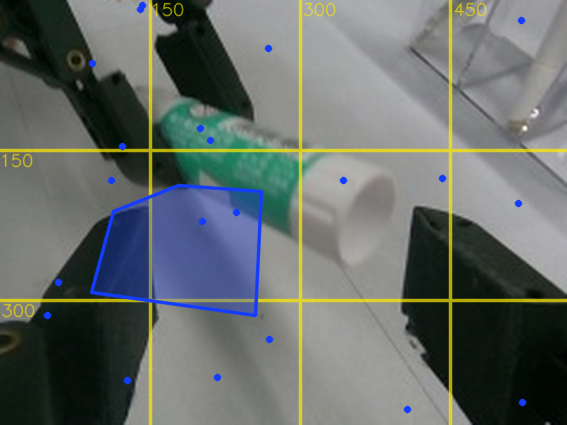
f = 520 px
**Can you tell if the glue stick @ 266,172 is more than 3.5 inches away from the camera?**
Yes.

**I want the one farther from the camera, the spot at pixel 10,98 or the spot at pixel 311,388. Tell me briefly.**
The spot at pixel 10,98 is more distant.

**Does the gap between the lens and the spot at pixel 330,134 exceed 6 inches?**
Yes.

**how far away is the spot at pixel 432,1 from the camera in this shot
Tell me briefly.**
10.3 inches, roughly.

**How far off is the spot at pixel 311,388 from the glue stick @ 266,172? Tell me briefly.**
Around 3.0 inches, point to point.

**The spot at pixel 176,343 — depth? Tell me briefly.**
That's 6.6 inches.

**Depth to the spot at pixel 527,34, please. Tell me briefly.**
Somewhere near 8.8 inches.

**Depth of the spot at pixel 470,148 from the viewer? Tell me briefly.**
9.6 inches or so.

